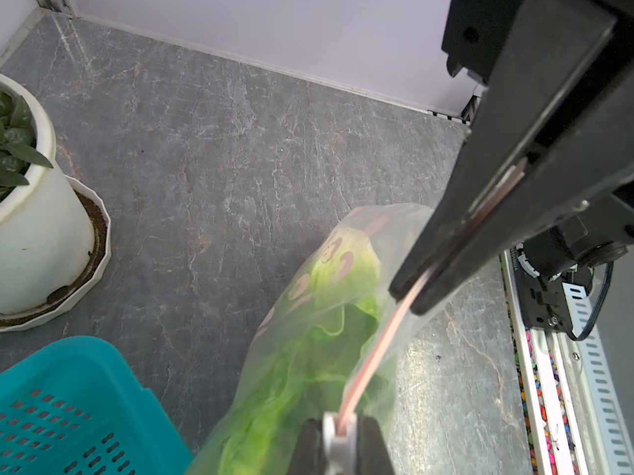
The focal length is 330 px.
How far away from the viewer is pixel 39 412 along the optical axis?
246mm

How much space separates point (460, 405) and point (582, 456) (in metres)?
0.160

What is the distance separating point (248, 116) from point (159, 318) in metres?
0.295

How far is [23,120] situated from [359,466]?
1.072ft

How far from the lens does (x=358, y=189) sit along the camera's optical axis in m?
0.480

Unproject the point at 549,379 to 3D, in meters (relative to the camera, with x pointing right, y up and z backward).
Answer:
(0.295, -0.169, -0.403)

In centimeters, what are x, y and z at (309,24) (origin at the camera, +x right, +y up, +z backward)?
(-1.0, 30.6, -52.5)

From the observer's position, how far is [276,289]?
388mm

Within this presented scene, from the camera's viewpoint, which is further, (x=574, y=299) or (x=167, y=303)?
(x=574, y=299)

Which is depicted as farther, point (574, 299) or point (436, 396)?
point (574, 299)

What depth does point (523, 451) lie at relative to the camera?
355 mm

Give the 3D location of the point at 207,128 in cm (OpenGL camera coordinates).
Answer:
(-15.2, 14.3, -47.8)

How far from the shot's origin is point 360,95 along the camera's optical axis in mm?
575

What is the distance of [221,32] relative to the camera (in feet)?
1.792

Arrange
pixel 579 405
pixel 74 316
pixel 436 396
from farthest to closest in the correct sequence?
1. pixel 579 405
2. pixel 436 396
3. pixel 74 316

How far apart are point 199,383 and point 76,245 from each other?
0.568 feet

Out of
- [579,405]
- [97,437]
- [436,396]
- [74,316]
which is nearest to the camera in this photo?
[97,437]

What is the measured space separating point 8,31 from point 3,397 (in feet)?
1.700

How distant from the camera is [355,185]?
48.3 centimetres

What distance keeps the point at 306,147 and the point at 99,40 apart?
0.338 metres

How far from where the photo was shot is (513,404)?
378mm

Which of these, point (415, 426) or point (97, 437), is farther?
point (415, 426)

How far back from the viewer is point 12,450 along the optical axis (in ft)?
0.809
